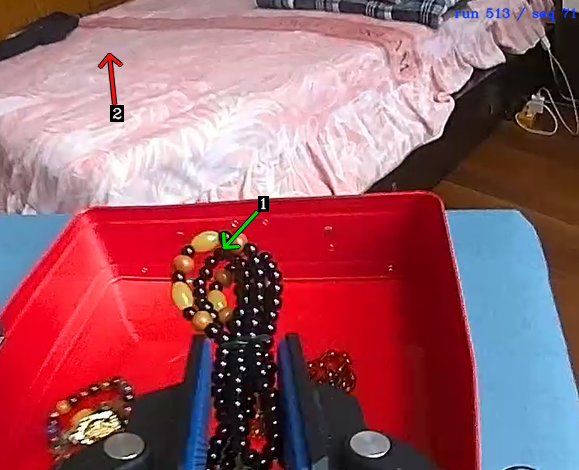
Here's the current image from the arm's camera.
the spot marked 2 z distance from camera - 1.206 meters
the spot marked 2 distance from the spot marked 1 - 1.252 meters
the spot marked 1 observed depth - 0.136 meters
